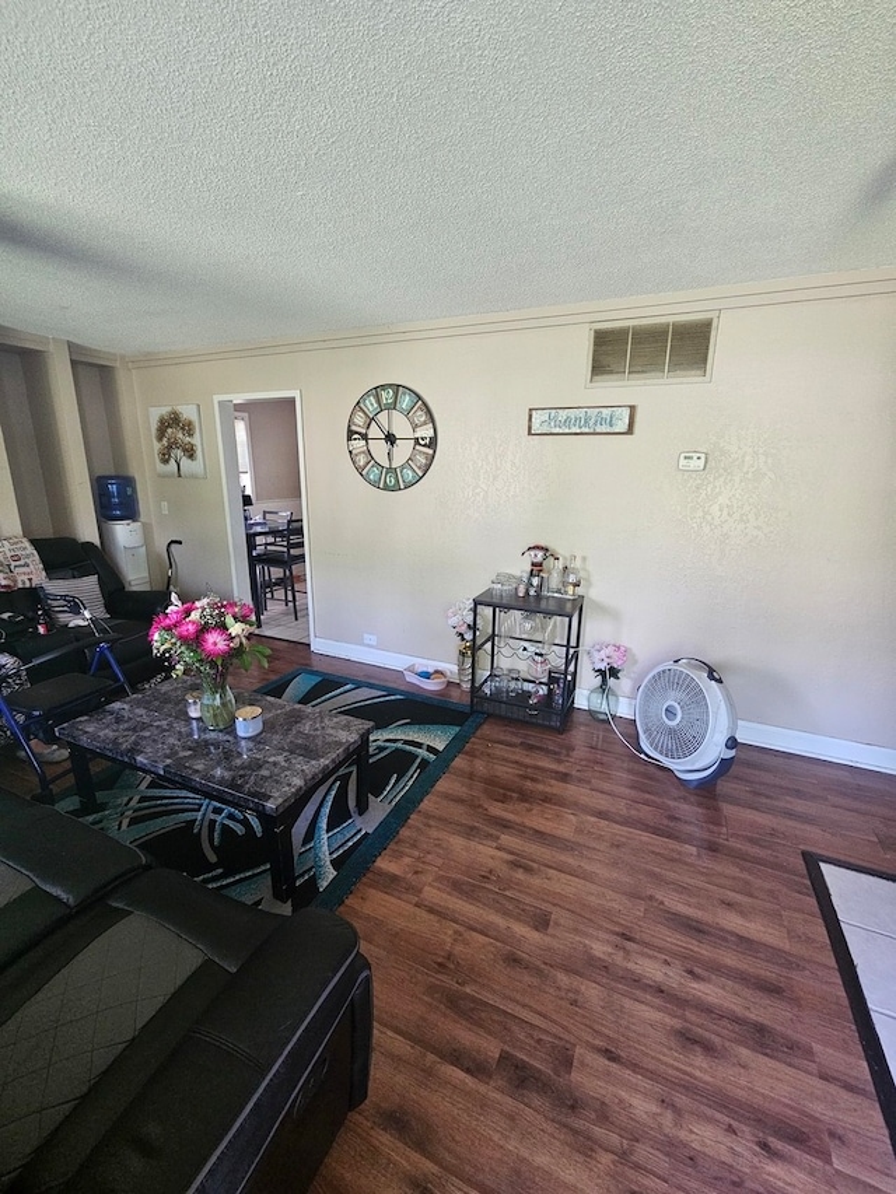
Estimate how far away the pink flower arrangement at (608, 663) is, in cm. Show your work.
Opposite edges: (588, 658), (629, 658)
Real size ≈ 25.5 cm
Apparent size = 629 - 588 = 41 px
Focal length ≈ 500 px
Depth = focal length × real size / apparent size = 500 × 25.5 / 41 = 311.0 cm
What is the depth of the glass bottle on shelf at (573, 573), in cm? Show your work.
Opposite edges: (574, 554), (571, 596)
Real size ≈ 27.3 cm
Apparent size = √((574 - 571)² + (596 - 554)²) = 42 px
Depth = focal length × real size / apparent size = 500 × 27.3 / 42 = 325.0 cm
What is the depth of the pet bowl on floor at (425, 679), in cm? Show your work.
Opposite edges: (403, 671), (448, 683)
Real size ≈ 34.8 cm
Apparent size = √((448 - 403)² + (683 - 671)²) = 47 px
Depth = focal length × real size / apparent size = 500 × 34.8 / 47 = 370.2 cm
